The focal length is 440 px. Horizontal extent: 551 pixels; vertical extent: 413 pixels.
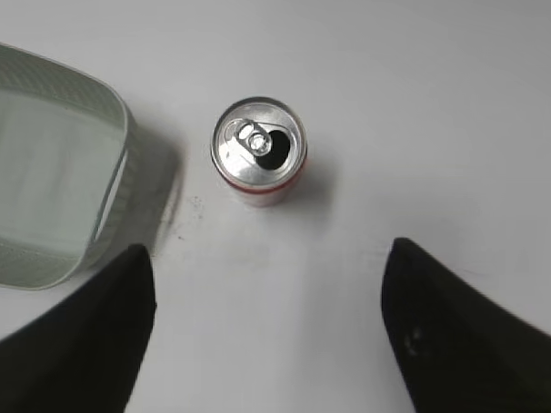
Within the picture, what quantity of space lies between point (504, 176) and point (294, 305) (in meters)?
0.208

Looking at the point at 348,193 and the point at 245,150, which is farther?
the point at 348,193

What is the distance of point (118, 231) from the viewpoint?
1.227ft

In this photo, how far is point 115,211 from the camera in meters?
0.320

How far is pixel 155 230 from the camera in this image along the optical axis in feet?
1.228

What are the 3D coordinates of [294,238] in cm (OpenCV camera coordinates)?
(1.6, 2.7, 37.6)

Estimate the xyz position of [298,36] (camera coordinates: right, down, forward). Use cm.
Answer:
(2.0, -14.8, 38.3)

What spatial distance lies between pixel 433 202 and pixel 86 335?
343mm

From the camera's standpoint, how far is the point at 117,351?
9.5 centimetres

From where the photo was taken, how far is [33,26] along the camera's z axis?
1.248 ft

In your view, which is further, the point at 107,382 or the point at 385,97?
the point at 385,97

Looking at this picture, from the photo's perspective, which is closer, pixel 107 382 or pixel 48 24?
pixel 107 382

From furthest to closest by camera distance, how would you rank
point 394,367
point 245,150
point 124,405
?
point 394,367 → point 245,150 → point 124,405

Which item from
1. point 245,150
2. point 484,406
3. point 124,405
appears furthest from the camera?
point 245,150

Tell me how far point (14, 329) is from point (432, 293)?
37.9cm

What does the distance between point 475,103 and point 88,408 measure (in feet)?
1.265

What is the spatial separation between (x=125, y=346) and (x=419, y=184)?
0.323 meters

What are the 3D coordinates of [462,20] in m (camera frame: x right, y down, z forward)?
(0.163, -0.163, 0.385)

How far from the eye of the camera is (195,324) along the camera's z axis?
14.65 inches

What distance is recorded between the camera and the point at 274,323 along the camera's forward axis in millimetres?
373

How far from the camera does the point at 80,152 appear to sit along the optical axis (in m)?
0.372

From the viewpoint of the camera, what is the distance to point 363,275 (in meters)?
0.375

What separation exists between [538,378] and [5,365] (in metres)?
0.077
